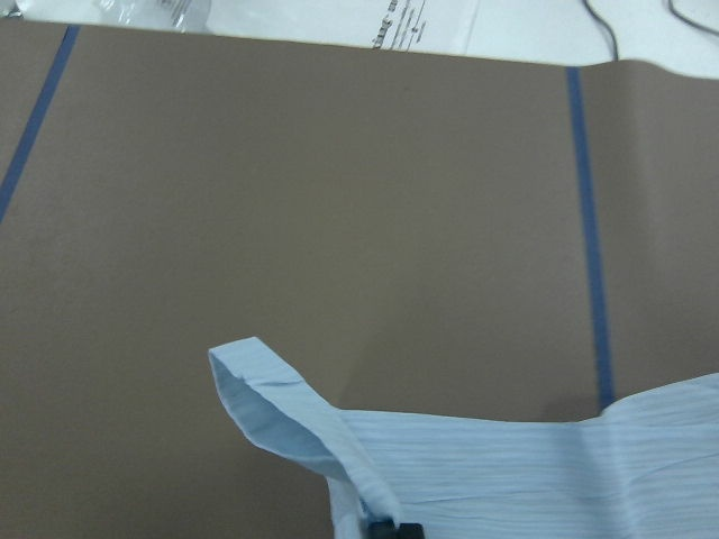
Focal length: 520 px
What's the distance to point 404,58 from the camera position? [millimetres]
Point 404,58 sits about 417 millimetres away.

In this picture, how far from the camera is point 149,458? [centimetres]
Somewhere near 28.8 centimetres.

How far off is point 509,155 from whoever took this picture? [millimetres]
Roughly 384 millimetres from the viewpoint.

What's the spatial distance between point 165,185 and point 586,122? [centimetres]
Around 31.5 centimetres.

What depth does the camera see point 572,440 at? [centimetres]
I'd estimate 30.2 centimetres.

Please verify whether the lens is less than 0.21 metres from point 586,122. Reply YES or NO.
NO

